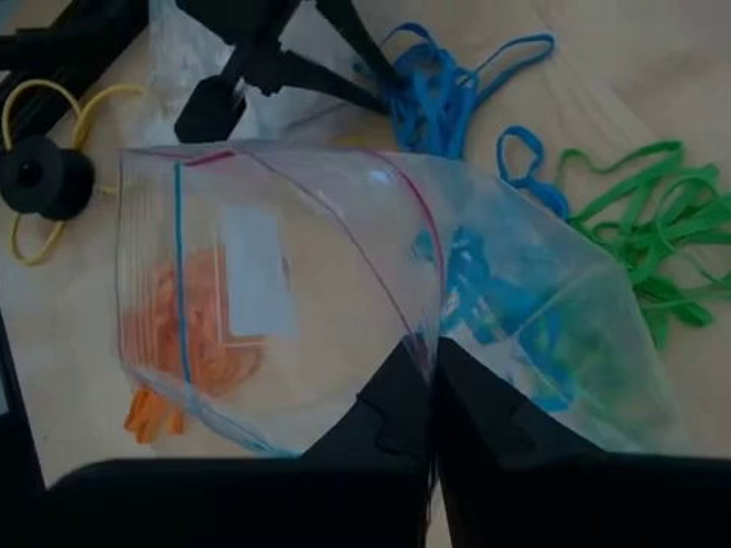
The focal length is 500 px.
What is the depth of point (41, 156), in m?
0.416
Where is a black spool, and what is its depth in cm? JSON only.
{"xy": [46, 175], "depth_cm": 41.4}
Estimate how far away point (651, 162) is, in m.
0.259
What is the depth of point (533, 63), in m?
0.294
